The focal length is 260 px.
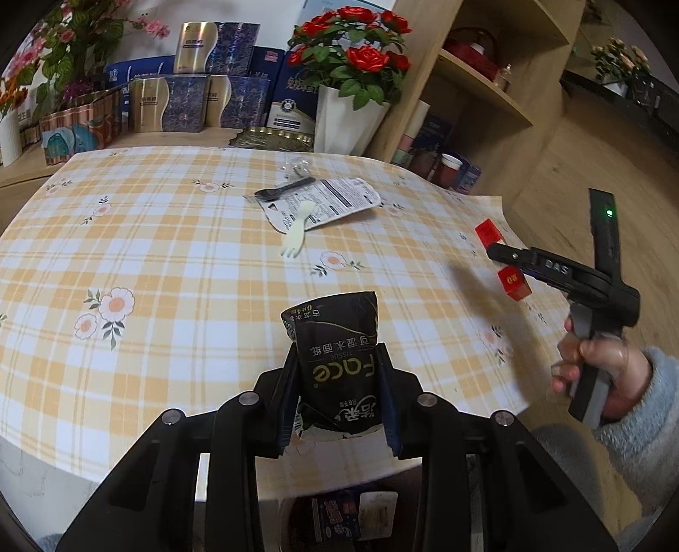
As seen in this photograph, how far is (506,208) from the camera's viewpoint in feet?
2.545

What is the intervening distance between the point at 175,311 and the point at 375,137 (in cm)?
62.4

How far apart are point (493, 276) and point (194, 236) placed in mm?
474

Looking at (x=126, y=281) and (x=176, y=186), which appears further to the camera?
(x=176, y=186)

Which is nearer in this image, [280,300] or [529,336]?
[280,300]

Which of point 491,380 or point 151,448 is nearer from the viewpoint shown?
point 151,448

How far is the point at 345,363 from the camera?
4.10 inches

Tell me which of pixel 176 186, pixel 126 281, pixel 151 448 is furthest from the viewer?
pixel 176 186

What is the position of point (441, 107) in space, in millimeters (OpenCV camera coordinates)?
(388, -642, 798)

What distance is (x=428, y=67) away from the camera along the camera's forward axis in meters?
0.425

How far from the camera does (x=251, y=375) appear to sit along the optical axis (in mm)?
185

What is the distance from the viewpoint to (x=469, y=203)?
2.298 ft

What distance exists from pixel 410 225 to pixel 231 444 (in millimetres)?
437

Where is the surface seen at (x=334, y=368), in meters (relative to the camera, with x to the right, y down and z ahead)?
(-0.002, 0.037, 0.103)

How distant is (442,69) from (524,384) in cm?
78.5

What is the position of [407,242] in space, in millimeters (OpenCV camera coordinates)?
(105, -51, 397)

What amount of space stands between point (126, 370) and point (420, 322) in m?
0.292

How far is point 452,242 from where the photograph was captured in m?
0.458

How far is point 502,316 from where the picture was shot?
350mm

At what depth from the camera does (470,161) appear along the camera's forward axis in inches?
32.28

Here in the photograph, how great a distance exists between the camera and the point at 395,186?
0.559m

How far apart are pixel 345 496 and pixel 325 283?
1.222 feet

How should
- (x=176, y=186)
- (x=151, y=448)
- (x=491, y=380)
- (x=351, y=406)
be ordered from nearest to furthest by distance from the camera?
(x=151, y=448), (x=351, y=406), (x=491, y=380), (x=176, y=186)
